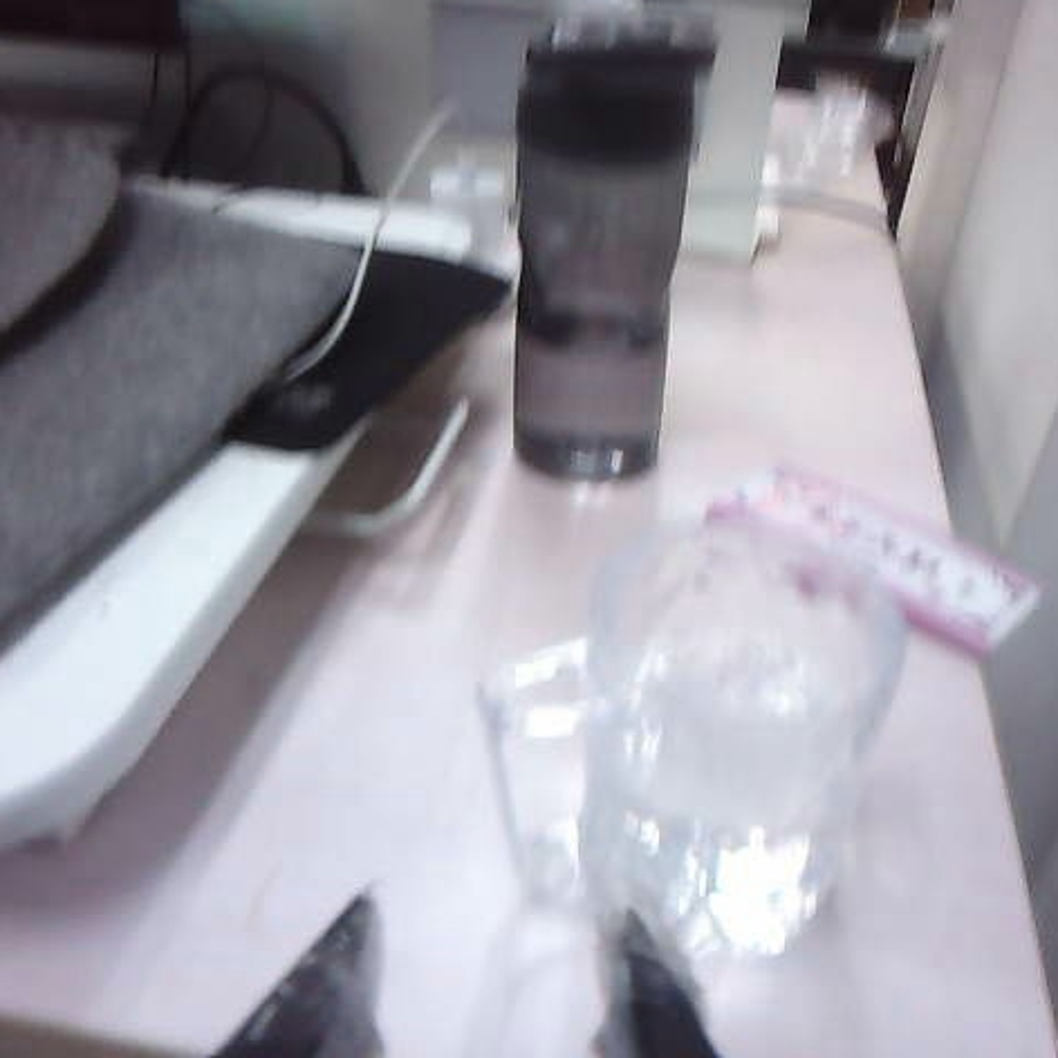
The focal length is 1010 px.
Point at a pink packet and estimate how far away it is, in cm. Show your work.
Location: (895, 557)
Edge pixels: (748, 484), (1017, 624)
Size in pixels = √((1017 − 748)² + (624 − 484)²) = 303 px
True size ≈ 12.9 cm
Distance from the camera = focal length × true size / size in pixels = 1010 × 12.9 / 303 = 43.0 cm
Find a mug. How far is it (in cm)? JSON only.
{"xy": [738, 747], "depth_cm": 23.2}
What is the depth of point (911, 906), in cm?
29.7
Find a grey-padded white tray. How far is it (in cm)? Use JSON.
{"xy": [34, 431], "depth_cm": 35.3}
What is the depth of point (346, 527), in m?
0.407
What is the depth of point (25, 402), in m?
0.368
